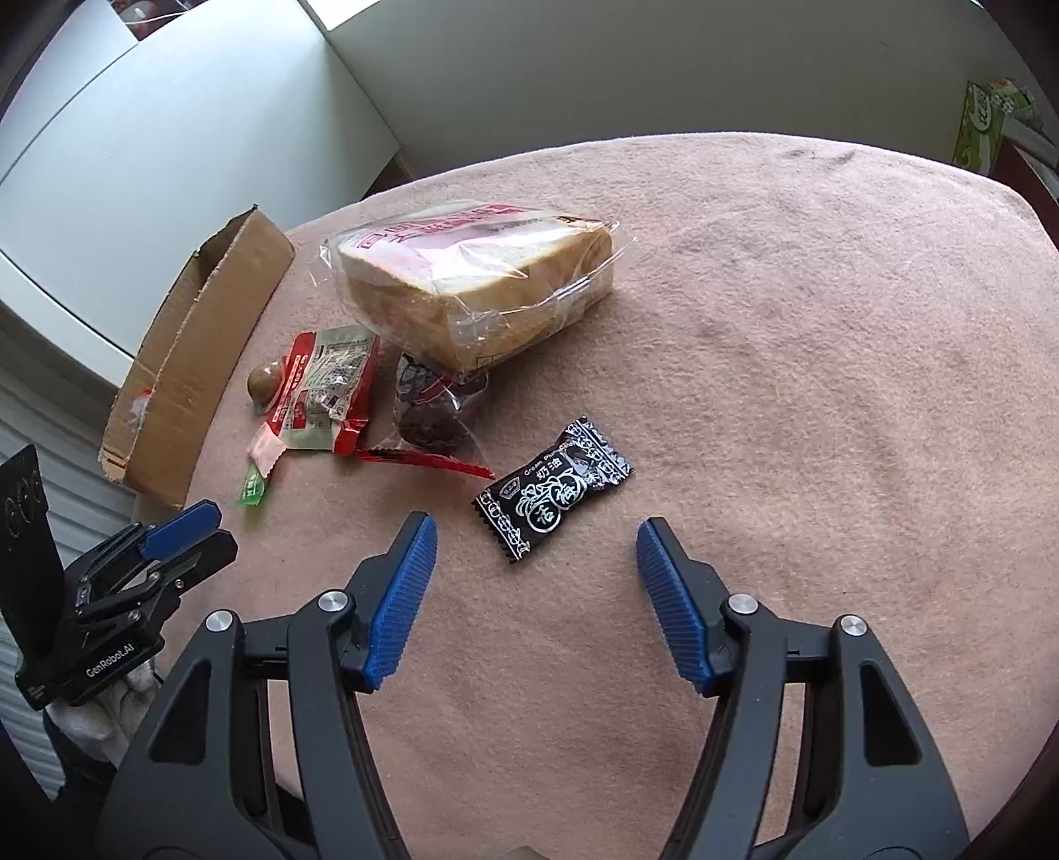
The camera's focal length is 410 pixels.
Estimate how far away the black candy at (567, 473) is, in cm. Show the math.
True size: about 5.0 cm
Opposite edges: (492, 530), (609, 443)
Size in pixels = sqrt((609 - 492)^2 + (530 - 443)^2) = 146 px
Distance = focal length * true size / size in pixels = 410 * 5.0 / 146 = 14.0 cm
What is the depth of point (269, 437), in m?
0.20
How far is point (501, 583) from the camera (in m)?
0.13
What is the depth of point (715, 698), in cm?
9.2
